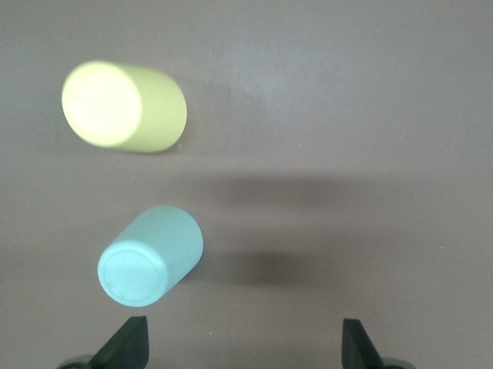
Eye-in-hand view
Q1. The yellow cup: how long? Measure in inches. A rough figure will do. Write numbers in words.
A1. Four inches

